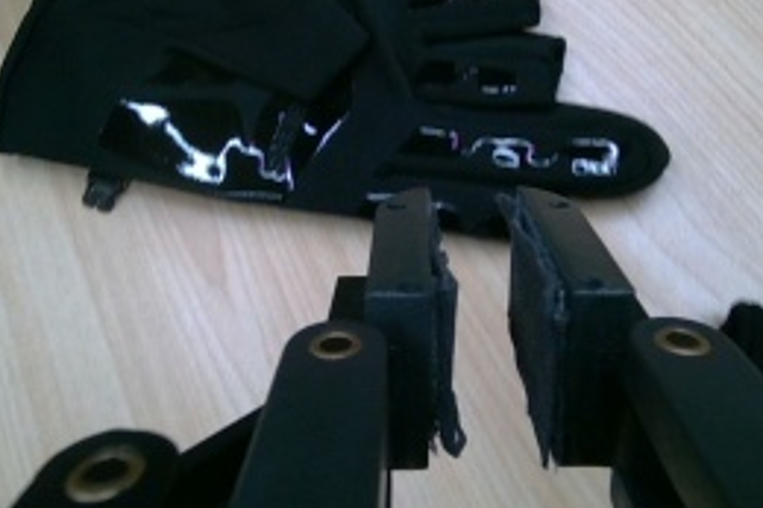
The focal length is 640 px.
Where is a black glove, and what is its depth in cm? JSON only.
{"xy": [300, 83], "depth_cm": 20.8}
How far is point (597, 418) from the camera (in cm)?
7.6
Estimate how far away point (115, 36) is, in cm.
22.4
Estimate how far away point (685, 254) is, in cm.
18.9
